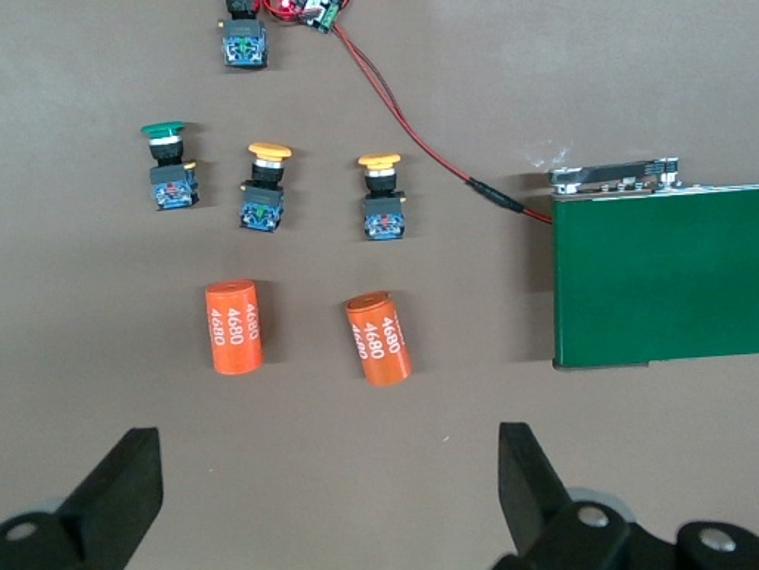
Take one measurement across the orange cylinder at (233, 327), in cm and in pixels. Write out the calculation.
Real span ≈ 4.4 cm
Edge pixels: (210, 330), (259, 325)
Span in the image = √((259 − 210)² + (330 − 325)²) = 49 px
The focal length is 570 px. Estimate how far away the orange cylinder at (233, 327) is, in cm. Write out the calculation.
Distance from the camera = focal length × real span ÷ span in the image = 570 × 4.4 ÷ 49 = 51.2 cm
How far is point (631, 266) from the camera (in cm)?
48.9
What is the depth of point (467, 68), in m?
0.53
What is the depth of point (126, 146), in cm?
54.3
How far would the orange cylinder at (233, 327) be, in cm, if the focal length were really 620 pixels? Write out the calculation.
Distance from the camera = focal length × real span ÷ span in the image = 620 × 4.4 ÷ 49 = 55.7 cm
